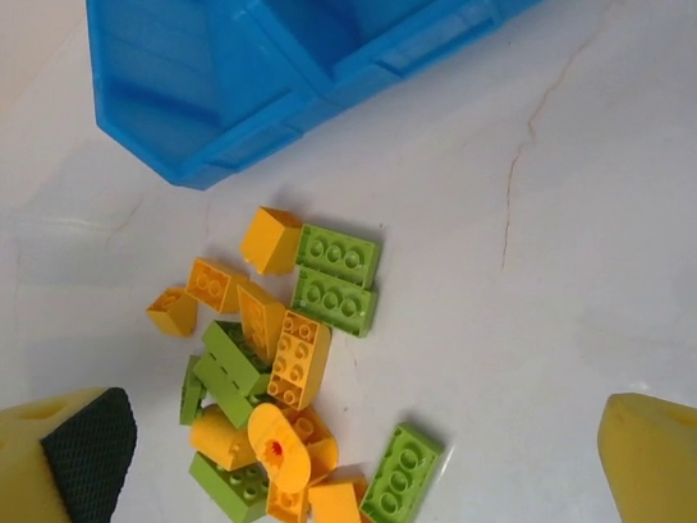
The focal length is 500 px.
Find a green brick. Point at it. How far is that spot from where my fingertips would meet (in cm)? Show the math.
Where the fingertips would meet: at (364, 412), depth ≈ 9.4 cm
Green brick: at (406, 468), depth ≈ 30.7 cm
Forward = object depth - fingertip depth = 30.7 - 9.4 = 21.3 cm
Right of the fingertips ≈ 2.9 cm
Down from the fingertips ≈ 11.1 cm
Total distance = sqrt(forward^2 + right^2 + down^2) = sqrt(21.3^2 + 2.9^2 + 11.1^2) = 24.2 cm
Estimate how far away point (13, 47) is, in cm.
61.6
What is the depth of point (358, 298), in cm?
34.0
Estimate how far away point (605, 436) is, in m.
0.09
